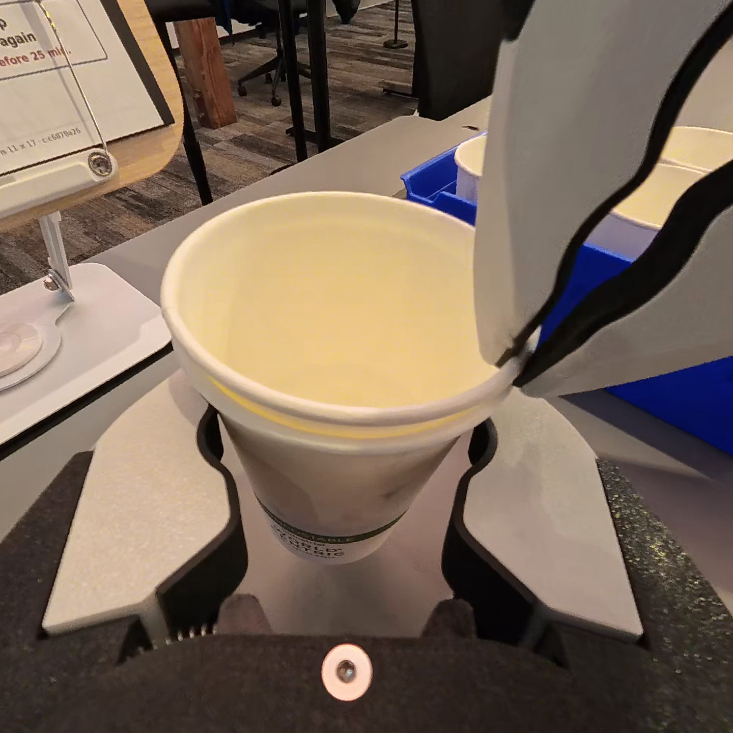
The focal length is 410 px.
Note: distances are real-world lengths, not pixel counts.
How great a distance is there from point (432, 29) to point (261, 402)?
1.17 metres

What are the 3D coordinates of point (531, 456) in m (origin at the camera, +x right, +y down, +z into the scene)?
(0.035, 0.020, 0.089)

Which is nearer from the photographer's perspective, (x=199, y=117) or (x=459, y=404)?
(x=459, y=404)

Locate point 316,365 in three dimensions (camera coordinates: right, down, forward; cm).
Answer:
(-2.0, 0.1, 16.0)

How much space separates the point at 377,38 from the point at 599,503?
18.067 feet

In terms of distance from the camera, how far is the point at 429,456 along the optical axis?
0.09 metres

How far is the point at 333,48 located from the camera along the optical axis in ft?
13.62

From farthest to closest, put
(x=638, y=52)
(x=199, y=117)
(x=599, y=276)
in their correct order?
1. (x=199, y=117)
2. (x=599, y=276)
3. (x=638, y=52)

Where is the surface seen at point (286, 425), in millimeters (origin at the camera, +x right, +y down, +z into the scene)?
(-15, 12, 77)

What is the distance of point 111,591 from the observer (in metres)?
0.06

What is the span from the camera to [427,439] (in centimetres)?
8.0

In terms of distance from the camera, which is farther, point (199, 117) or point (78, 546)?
point (199, 117)

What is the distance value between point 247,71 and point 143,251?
13.470 feet

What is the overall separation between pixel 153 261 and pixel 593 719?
0.46m

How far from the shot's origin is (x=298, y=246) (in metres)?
0.13

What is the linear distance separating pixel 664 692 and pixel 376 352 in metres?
0.12

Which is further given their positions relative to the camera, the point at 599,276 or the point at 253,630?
the point at 599,276

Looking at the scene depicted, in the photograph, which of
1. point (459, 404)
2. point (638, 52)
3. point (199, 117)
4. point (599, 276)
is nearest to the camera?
point (638, 52)

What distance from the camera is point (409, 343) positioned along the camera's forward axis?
14.7 cm

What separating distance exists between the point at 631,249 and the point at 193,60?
3.02m

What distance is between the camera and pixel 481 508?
0.247 feet

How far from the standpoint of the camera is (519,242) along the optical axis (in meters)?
0.07

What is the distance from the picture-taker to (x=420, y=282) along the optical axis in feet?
0.45
